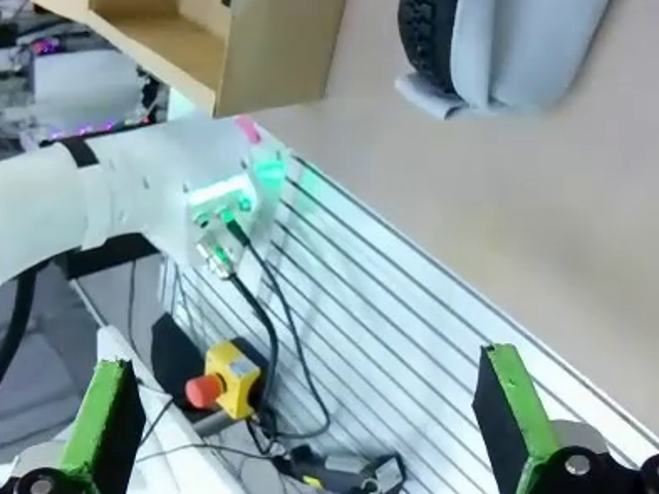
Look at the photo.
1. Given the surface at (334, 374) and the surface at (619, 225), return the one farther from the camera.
surface at (334, 374)
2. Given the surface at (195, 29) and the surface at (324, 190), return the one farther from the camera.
surface at (324, 190)
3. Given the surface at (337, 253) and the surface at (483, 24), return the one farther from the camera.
surface at (337, 253)
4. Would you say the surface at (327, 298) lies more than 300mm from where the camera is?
yes
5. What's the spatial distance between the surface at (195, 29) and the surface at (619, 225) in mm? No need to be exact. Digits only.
327
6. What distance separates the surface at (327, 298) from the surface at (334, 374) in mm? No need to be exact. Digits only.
95
